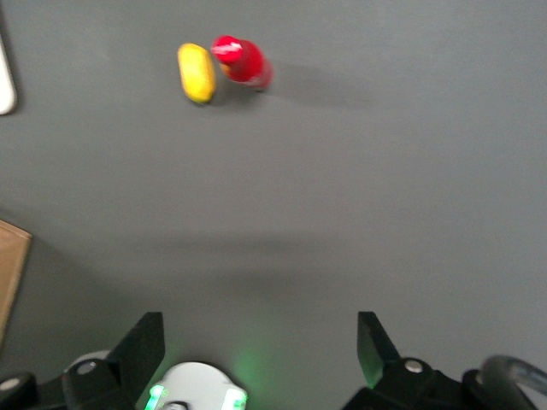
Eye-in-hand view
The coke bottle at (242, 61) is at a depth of 35.2 cm.
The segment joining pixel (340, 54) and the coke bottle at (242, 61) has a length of 20.1 cm.
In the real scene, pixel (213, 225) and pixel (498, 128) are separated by 47.8 cm, point to point.
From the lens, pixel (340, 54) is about 48.7 cm away.
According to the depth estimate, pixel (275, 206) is 55.4 cm from the camera.
